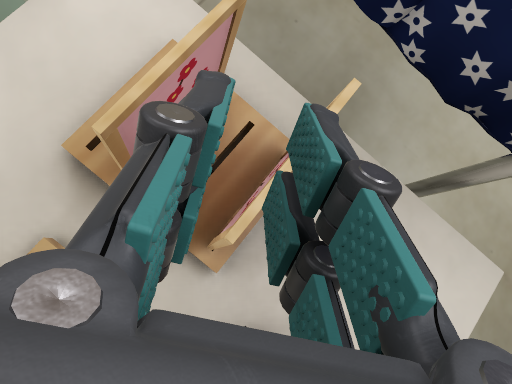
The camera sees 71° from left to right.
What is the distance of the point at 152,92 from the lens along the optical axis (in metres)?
0.208

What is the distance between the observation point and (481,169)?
399mm

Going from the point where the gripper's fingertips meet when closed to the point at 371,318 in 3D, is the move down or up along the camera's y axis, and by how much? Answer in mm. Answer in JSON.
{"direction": "down", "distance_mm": 32}

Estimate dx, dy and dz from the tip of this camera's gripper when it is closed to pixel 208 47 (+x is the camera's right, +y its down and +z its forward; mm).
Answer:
(-30, -90, 113)

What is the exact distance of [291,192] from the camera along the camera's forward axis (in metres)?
0.135

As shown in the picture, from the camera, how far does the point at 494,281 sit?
1.453ft

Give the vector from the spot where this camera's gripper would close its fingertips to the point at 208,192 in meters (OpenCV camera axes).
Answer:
(-0.045, 0.008, 0.231)

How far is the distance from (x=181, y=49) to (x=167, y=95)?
0.046 meters

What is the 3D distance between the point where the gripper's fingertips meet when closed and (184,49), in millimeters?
111

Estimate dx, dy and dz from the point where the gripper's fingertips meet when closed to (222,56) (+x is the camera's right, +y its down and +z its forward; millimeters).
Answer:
(-24, -101, 159)

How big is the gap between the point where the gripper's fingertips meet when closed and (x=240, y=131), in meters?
0.259

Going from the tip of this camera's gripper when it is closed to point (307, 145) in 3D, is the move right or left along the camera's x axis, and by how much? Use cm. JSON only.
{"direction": "right", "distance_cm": 1.9}

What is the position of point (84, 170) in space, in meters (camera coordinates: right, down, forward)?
(-0.174, -0.022, 0.366)

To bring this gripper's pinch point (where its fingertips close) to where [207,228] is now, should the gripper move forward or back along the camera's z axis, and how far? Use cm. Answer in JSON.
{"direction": "forward", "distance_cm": 22.5}

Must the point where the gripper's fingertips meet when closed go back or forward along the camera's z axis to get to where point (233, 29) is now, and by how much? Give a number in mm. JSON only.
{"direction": "forward", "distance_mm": 125}

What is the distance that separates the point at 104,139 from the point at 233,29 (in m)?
0.122

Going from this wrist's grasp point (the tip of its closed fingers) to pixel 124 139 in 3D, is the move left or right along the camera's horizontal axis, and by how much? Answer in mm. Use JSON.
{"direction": "left", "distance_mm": 83}

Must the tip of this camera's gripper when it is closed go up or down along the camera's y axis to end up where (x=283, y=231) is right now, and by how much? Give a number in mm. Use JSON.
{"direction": "down", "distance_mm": 20}

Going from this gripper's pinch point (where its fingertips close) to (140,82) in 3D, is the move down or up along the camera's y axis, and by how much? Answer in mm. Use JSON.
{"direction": "up", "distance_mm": 52}

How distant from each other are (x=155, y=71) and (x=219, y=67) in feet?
0.385
